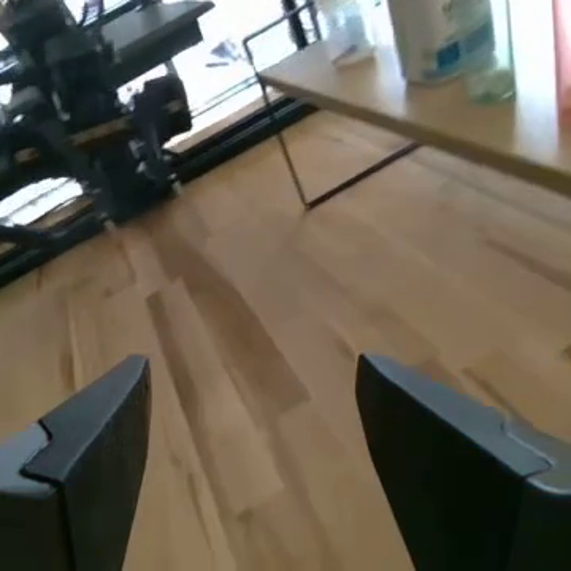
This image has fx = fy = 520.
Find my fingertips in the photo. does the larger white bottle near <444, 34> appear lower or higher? Higher
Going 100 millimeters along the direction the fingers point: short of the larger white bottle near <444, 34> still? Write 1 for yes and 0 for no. 1
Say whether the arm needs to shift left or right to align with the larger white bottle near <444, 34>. Right
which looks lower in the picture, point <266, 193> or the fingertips The fingertips
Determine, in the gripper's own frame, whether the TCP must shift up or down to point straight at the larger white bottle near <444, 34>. Up
